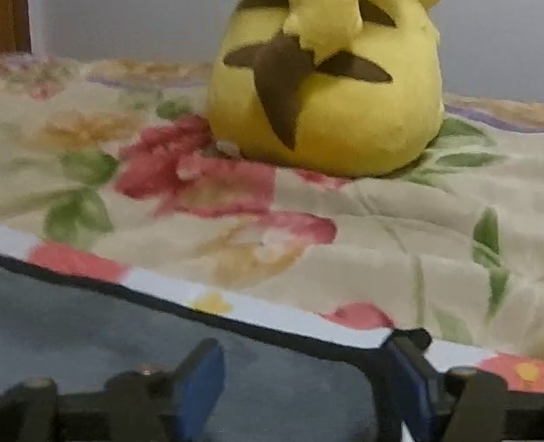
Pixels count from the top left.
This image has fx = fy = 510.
### Which has more distance from the camera: the surface at (107,304) or the surface at (491,208)?
The surface at (491,208).

### How far does the surface at (181,250) lie from the point of view of this shot (m)?
0.36 m.

### Quick check: how far is the surface at (114,129) from the surface at (374,178) (m)?
0.33 m.

### Say the depth of the surface at (114,129). [m]
0.58 m.

